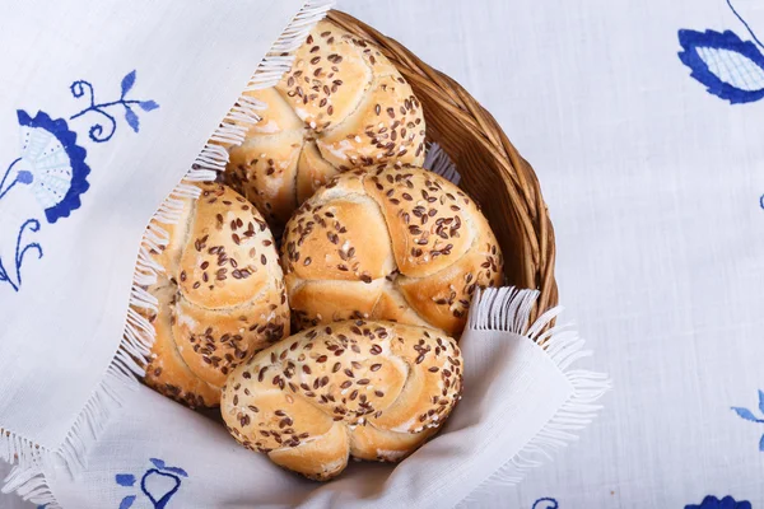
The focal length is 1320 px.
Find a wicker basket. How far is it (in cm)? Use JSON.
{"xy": [481, 166], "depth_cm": 63.2}
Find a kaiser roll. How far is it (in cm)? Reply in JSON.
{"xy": [343, 395], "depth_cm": 53.9}
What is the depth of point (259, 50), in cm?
57.4
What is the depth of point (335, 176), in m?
0.604
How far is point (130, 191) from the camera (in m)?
0.566
